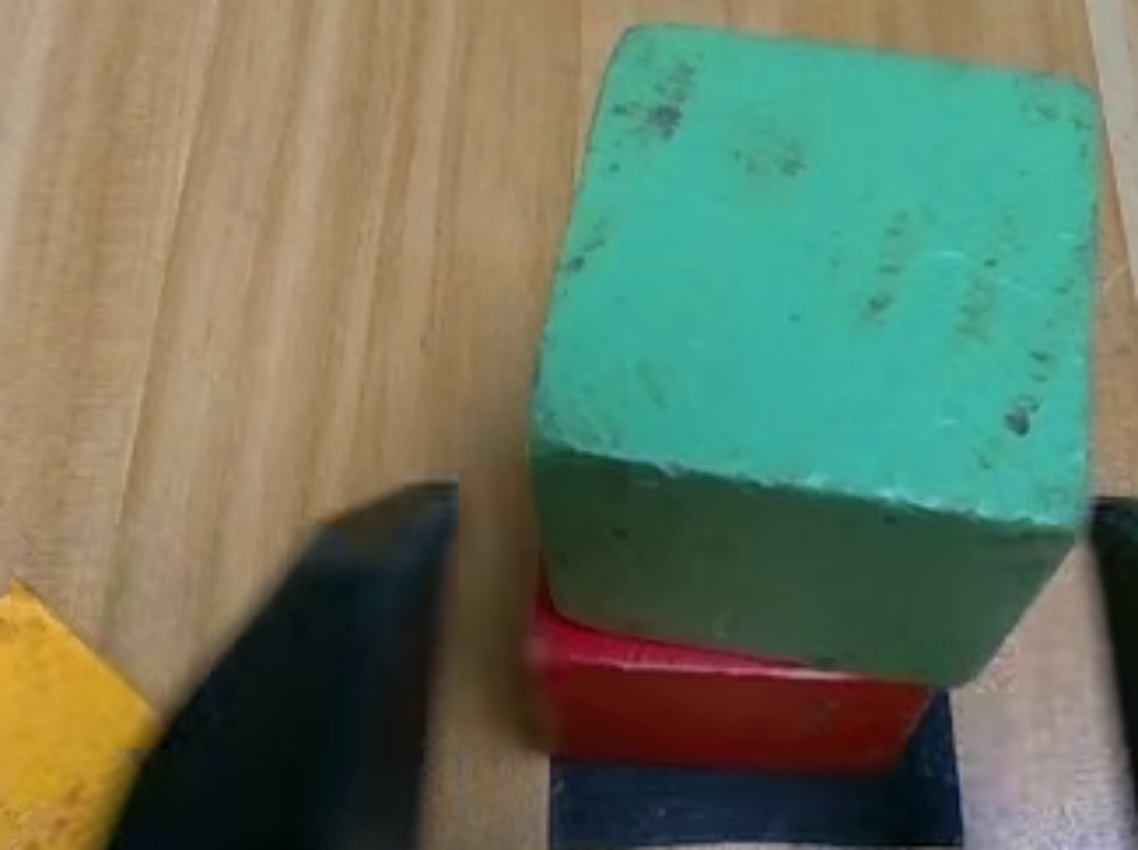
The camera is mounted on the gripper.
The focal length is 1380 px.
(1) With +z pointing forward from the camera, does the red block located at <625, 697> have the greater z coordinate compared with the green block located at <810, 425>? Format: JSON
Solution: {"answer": "yes"}
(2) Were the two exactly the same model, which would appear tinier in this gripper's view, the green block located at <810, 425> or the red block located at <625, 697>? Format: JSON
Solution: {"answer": "the red block"}
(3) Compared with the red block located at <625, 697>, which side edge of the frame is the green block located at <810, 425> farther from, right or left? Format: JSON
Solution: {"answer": "left"}
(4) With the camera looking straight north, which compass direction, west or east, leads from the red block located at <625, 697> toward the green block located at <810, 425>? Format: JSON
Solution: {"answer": "east"}
